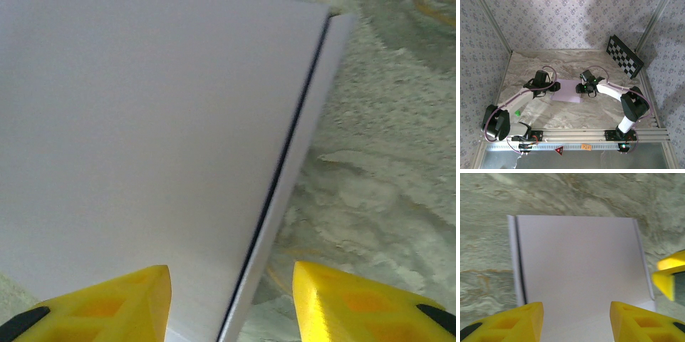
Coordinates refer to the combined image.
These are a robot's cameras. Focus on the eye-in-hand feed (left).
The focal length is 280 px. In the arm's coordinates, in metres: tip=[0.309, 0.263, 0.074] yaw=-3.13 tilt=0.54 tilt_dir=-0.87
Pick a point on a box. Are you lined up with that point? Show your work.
Box: pixel (142, 142)
Spot straight below the gripper: (267, 237)
Offset right in the picture ~ -0.064 m
Offset up in the picture ~ 0.050 m
Picture right, in the arm's axes = (cos(yaw), sin(yaw)) = (cos(-3.13), sin(-3.13)) = (-1.000, -0.012)
Picture up, in the arm's axes = (-sin(yaw), cos(yaw)) = (0.012, -1.000)
Move = offset right * picture right + offset up * picture up = -0.064 * (-1.000, -0.012) + 0.050 * (0.012, -1.000) = (0.065, -0.049) m
Goal = tip + move = (0.309, 0.263) + (0.065, -0.049) = (0.374, 0.214) m
Distance to move = sqrt(0.065**2 + (-0.049)**2) = 0.081 m
Lined up (within 0.02 m)? 0.081 >= 0.02, so no
